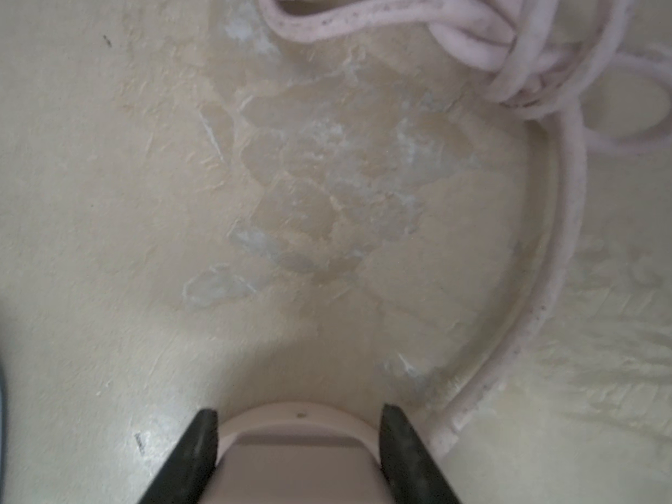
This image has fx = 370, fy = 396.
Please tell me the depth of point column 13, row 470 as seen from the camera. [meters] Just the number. 0.133
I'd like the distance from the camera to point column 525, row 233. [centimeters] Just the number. 13.8
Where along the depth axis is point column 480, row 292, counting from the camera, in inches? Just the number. 5.5
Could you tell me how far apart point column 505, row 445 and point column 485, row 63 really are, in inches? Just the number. 4.8
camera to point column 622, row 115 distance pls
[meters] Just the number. 0.136
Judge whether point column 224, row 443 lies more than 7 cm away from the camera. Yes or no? Yes
